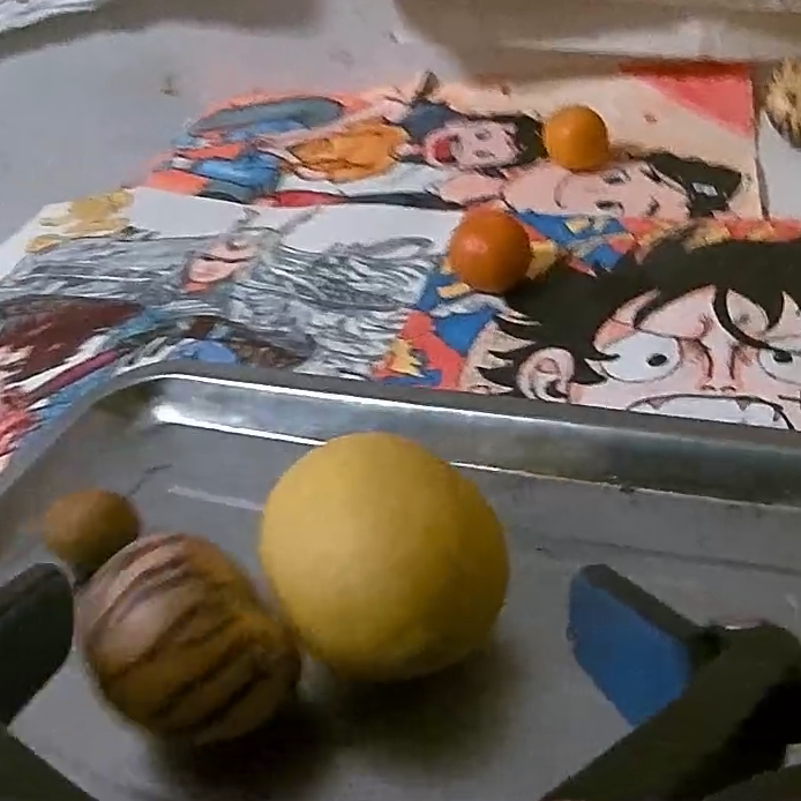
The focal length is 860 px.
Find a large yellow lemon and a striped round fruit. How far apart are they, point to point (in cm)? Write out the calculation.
Large yellow lemon: at (384, 560), depth ≈ 18.0 cm
Striped round fruit: at (180, 643), depth ≈ 17.7 cm
Difference in the image plane ≈ 4.7 cm
Depth difference = 18.0 − 17.7 = 0.3 cm
Straight-line distance = √(difference in the image plane² + depth difference²) = √(4.7² + 0.3²) = 4.7 cm
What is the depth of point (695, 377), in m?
0.267
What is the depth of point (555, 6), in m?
0.442
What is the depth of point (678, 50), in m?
0.431
